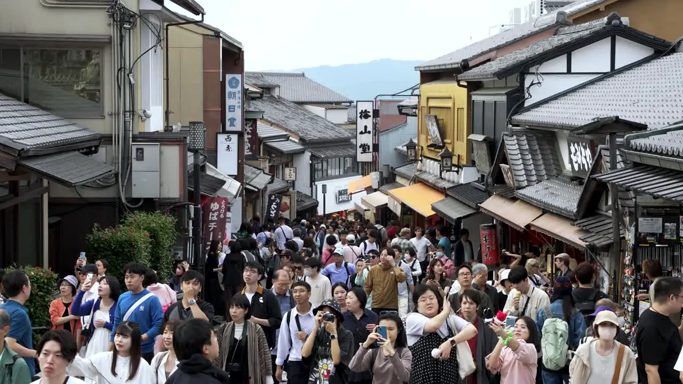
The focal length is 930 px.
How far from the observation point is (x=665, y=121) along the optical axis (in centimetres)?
1331

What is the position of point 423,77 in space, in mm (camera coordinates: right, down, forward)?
(2891, -4039, 32844)

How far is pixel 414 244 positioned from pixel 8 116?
349 inches

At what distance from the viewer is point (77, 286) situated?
11898mm

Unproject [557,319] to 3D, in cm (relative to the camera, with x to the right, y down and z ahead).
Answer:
(212, 125, 912)

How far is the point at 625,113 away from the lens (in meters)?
14.8

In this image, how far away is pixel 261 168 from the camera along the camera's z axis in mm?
41531

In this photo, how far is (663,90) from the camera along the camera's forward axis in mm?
15797

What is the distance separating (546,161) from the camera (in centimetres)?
1852

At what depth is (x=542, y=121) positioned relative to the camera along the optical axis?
17500 millimetres

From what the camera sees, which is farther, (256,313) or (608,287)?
(608,287)

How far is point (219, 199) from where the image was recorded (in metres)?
22.3

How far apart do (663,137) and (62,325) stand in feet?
24.8

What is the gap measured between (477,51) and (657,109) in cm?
1403

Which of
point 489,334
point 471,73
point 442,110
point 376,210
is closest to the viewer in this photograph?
point 489,334

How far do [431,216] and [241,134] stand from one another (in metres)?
6.69

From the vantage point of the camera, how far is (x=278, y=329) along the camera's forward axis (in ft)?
39.5

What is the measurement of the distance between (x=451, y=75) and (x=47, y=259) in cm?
1702

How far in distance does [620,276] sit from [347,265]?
15.6ft

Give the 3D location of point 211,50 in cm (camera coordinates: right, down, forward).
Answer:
(-380, -415, 2723)

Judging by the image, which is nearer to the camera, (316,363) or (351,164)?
(316,363)

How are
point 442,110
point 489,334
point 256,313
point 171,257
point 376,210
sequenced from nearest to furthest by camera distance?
point 489,334 → point 256,313 → point 171,257 → point 442,110 → point 376,210

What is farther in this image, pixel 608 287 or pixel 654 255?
pixel 608 287
